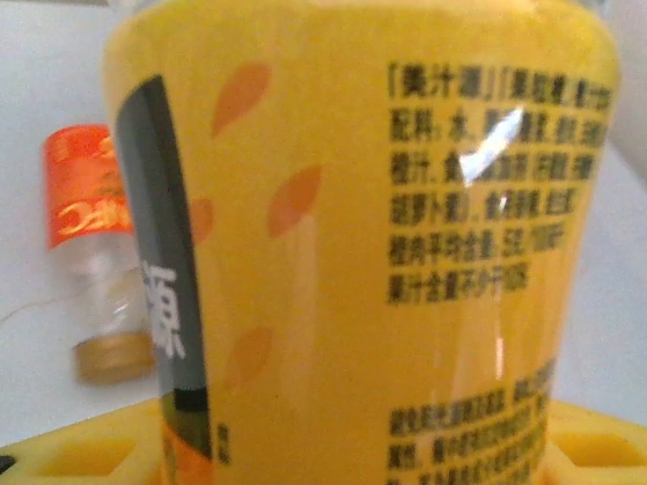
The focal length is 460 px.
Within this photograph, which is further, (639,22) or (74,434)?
(639,22)

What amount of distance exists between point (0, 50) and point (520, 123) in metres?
0.440

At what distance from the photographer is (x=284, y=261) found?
0.051m

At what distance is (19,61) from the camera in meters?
0.363

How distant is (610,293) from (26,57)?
22.53 inches

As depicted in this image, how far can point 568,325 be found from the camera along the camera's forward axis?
1.338 feet

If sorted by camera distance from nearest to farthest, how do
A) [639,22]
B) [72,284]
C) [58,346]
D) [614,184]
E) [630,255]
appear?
[58,346]
[72,284]
[630,255]
[614,184]
[639,22]

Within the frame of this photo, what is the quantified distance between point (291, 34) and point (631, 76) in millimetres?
771

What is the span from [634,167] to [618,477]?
747 millimetres

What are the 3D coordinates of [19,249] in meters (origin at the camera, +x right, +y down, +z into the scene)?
(-0.191, 0.004, 0.289)

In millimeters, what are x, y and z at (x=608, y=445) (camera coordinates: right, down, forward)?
(44, 31, 68)

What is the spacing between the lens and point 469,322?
53 mm

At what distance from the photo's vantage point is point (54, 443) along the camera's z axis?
2.72 inches

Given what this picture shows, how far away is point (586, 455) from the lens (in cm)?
6.9

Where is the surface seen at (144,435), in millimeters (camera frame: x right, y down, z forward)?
(-28, 30, 71)

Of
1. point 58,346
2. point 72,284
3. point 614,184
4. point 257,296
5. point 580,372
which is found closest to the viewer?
point 257,296

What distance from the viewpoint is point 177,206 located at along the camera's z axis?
0.054m

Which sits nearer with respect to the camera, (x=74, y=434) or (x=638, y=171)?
(x=74, y=434)

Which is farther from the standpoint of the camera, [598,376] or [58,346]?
[598,376]

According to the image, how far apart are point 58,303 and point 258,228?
278 mm

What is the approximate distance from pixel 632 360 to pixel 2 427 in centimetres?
48.4

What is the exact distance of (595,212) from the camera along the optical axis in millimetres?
516

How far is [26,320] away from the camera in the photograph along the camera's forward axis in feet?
0.884
